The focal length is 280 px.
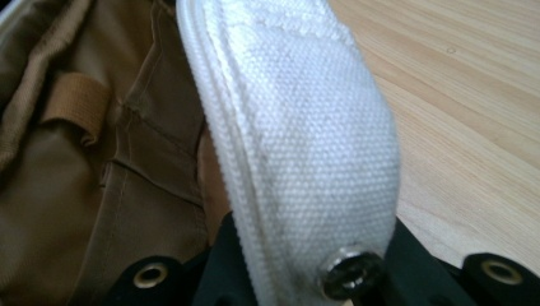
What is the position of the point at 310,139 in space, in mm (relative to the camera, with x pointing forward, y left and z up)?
(61, -9, 3)

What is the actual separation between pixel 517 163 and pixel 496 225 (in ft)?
0.14

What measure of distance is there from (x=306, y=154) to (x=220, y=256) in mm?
32

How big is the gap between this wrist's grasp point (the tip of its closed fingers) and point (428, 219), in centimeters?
8.8

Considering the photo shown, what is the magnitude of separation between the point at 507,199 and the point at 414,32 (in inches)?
5.72

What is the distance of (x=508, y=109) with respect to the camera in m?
0.17

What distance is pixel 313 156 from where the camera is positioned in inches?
2.38

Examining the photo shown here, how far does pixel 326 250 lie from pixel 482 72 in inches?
8.11

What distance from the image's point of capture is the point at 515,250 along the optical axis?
13.4 cm

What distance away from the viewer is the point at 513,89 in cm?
18.1

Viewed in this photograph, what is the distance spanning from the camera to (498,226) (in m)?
0.14

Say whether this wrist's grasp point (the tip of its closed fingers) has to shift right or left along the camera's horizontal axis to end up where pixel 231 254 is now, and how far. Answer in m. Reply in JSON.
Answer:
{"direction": "left", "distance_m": 0.018}

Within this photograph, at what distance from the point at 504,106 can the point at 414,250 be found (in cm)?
16.8

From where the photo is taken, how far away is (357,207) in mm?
62

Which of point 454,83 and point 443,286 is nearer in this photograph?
point 443,286

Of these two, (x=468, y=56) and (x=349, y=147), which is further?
(x=468, y=56)

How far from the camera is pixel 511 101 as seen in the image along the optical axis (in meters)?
0.18

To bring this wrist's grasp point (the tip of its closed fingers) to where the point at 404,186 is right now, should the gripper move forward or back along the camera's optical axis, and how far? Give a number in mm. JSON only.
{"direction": "forward", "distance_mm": 46}

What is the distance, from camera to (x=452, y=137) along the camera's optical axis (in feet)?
0.56

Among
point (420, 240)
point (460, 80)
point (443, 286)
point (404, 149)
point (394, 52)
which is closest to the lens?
point (443, 286)

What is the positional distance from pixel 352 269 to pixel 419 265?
0.02 meters

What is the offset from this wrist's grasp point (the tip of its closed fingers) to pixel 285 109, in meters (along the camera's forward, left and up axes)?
(-0.050, 0.005, 0.018)

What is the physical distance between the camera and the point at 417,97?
0.623 feet

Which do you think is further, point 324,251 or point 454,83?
point 454,83

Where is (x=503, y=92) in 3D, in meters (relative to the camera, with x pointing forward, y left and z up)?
(0.181, -0.155, 0.041)

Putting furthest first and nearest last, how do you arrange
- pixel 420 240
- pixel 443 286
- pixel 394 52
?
pixel 394 52 > pixel 420 240 > pixel 443 286

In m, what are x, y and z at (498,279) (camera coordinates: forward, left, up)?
(0.060, -0.050, -0.028)
